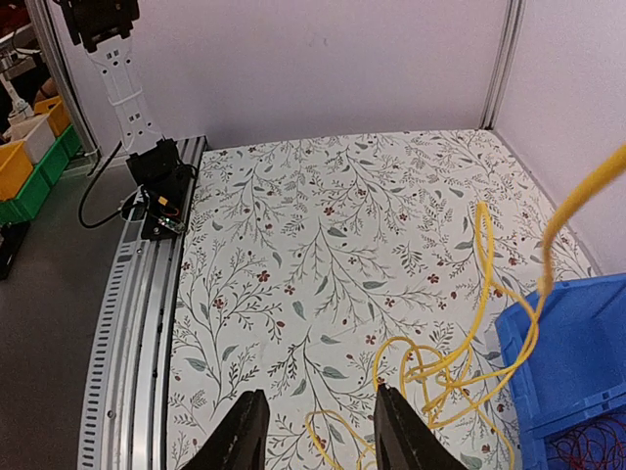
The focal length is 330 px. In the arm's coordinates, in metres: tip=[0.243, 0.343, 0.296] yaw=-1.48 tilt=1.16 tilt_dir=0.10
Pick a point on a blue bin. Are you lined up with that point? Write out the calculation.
Blue bin: pixel (570, 381)
Spot straight below the gripper: (328, 456)
Gap right in the picture ≈ 0.336 m
Gap up in the picture ≈ 0.041 m
Picture right, in the arm's axes = (cos(yaw), sin(yaw)) = (cos(-1.48), sin(-1.48)) = (0.091, -0.996)
Picture up, in the arm's axes = (-sin(yaw), cos(yaw)) = (0.996, 0.091)
Move = gap right · picture right + gap up · picture up = 0.336 · (0.091, -0.996) + 0.041 · (0.996, 0.091) = (0.071, -0.331) m
Goal = tip + move = (0.243, 0.343) + (0.071, -0.331) = (0.314, 0.012) m
Length of the move = √(0.071² + (-0.331)²) = 0.339 m
Lined up (within 0.02 m)? 0.339 ≥ 0.02, so no
